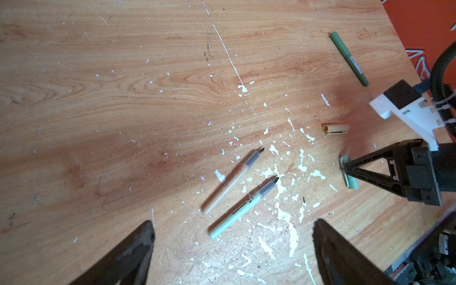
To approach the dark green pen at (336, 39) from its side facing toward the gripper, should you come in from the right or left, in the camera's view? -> Left.
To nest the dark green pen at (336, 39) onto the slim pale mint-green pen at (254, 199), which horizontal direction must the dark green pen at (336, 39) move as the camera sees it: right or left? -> Left.
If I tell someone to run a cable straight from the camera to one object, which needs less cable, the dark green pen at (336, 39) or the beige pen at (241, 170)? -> The beige pen.
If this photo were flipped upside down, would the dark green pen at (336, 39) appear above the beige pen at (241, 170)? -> No.
